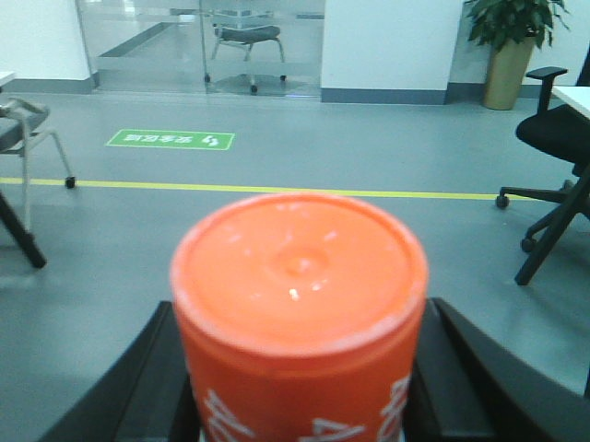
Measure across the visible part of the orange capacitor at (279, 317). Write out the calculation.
Actual span ≈ 4.1 cm
Endpoints: (176, 317), (421, 317)
Span in pixels = 421 - 176 = 245 px
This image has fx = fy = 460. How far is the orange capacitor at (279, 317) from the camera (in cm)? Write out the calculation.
Distance = focal length * actual span / span in pixels = 460 * 4.1 / 245 = 7.7 cm
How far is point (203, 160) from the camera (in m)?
2.717
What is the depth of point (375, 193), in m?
2.328
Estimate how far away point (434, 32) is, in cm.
335.2
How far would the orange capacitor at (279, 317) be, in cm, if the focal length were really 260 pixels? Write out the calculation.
Distance = focal length * actual span / span in pixels = 260 * 4.1 / 245 = 4.4 cm
